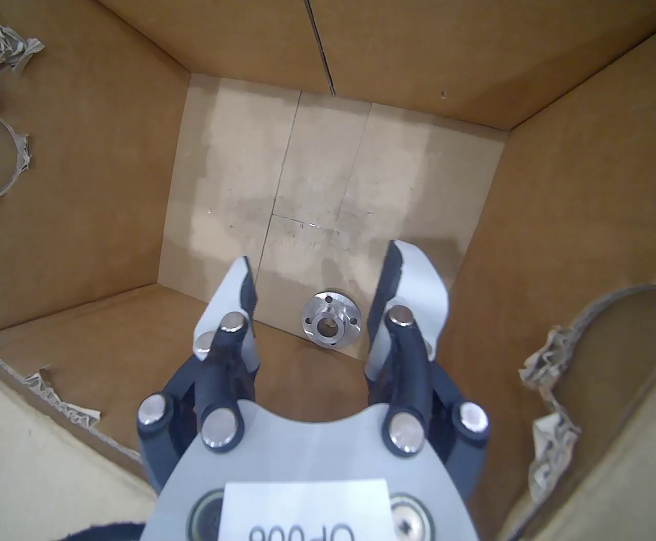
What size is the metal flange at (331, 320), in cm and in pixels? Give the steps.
Real span ~ 5.6 cm
Endpoints: (302, 320), (360, 320)
Apparent span = 360 - 302 = 58 px
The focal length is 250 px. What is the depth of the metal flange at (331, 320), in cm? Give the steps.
Distance = focal length * real span / apparent span = 250 * 5.6 / 58 = 24.1 cm
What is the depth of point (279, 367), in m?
0.21
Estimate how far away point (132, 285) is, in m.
0.25
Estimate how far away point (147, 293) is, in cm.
25.4
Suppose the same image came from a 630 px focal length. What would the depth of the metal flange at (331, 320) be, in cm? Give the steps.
Distance = focal length * real span / apparent span = 630 * 5.6 / 58 = 60.8 cm
